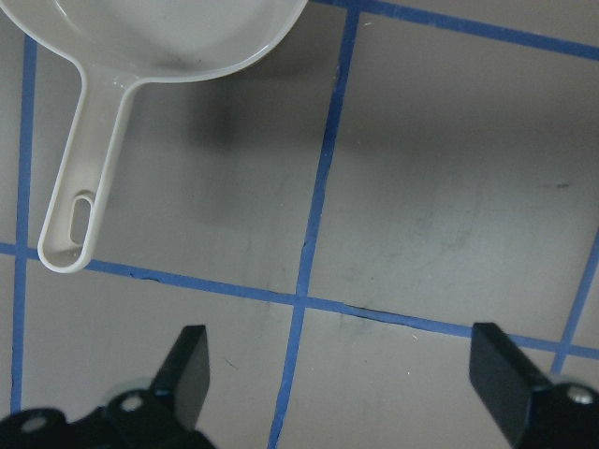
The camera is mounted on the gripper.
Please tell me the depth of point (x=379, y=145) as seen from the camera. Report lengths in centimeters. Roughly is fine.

35cm

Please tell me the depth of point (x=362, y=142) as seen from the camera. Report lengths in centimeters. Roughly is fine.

35cm

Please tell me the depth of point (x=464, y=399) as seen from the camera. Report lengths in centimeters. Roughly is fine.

40cm

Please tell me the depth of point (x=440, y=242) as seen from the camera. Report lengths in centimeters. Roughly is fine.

36cm

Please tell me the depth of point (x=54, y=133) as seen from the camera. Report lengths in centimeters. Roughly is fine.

34cm

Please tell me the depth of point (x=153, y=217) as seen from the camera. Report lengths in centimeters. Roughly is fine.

36cm

